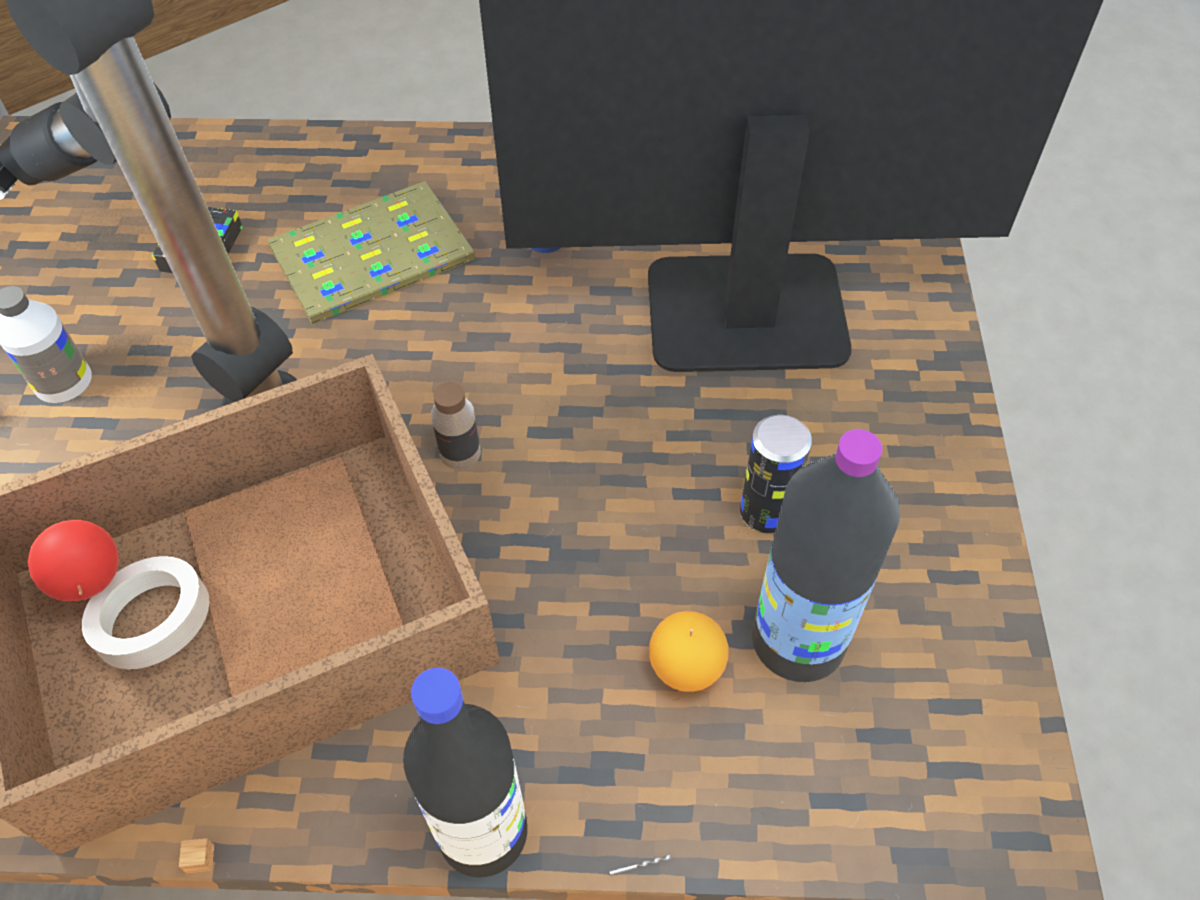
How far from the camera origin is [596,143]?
1.05 metres

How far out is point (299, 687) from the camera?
2.906 ft

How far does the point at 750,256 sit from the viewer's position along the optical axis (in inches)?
44.96

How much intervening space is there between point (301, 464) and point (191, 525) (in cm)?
12.4

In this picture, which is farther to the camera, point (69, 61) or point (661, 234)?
point (661, 234)

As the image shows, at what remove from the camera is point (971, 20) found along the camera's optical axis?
95.1cm

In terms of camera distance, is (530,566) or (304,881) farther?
(530,566)

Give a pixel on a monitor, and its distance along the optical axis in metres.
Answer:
(768, 144), 1.023 metres

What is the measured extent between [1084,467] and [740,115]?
1546 mm

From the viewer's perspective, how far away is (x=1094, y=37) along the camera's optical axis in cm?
308.8

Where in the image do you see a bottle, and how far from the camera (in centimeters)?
(41, 347), 113.0 centimeters

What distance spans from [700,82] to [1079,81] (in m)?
2.41

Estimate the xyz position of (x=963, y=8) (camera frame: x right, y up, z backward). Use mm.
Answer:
(311, 377, -941)

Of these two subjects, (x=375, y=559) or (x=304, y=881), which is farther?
(x=375, y=559)

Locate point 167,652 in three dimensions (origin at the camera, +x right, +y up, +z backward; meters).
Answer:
(-0.385, -0.180, -0.981)

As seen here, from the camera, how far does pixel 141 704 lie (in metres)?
0.99

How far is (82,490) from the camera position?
1.02 meters

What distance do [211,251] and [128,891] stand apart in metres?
1.30

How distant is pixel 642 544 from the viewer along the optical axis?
1.09m
